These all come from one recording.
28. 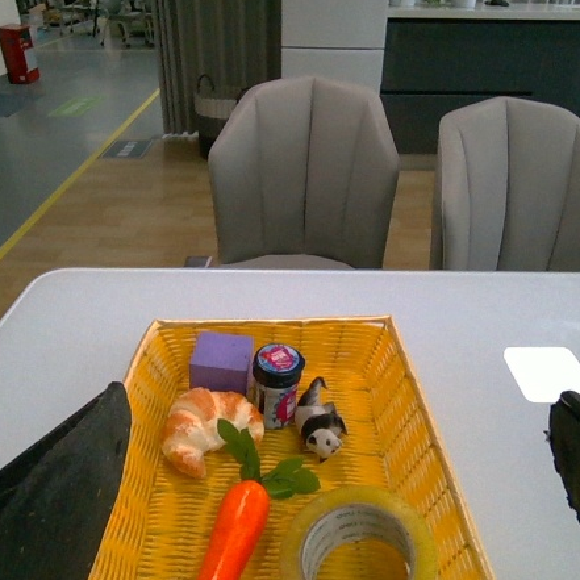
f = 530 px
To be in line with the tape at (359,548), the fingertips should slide 5.1 centimeters to the right.
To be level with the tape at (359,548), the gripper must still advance 18.9 centimeters.
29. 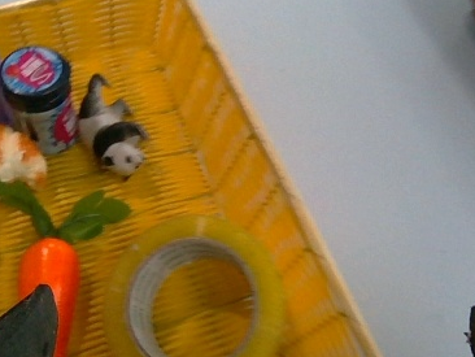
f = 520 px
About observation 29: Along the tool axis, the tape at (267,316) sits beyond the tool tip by 14.5 centimeters.
